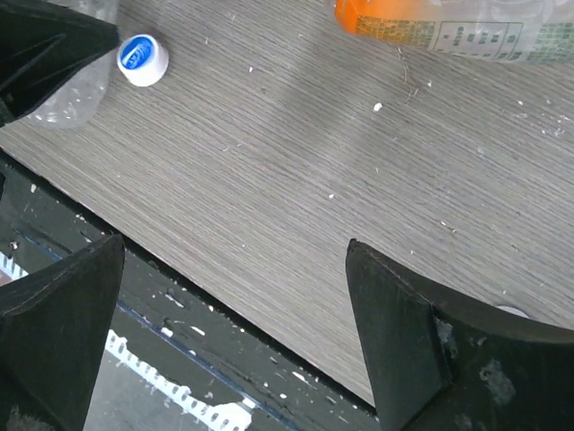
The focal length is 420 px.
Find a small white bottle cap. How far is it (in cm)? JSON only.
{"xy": [143, 57], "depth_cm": 26.7}
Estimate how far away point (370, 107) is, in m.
0.241
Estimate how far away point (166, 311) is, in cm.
36.4
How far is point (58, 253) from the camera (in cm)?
39.5
